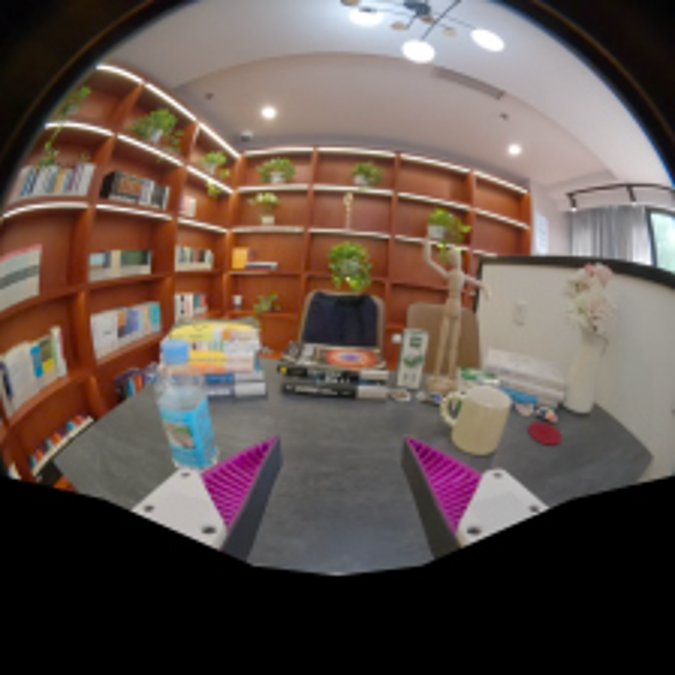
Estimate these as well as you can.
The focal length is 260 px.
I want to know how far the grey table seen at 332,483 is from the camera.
Approximately 28.7 centimetres.
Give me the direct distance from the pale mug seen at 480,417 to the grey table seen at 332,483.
Approximately 22.7 centimetres.
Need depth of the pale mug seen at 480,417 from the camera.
Approximately 33.0 centimetres.
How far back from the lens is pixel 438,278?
Approximately 248.0 centimetres.
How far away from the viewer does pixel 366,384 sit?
Approximately 53.3 centimetres.
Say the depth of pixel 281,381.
Approximately 52.2 centimetres.
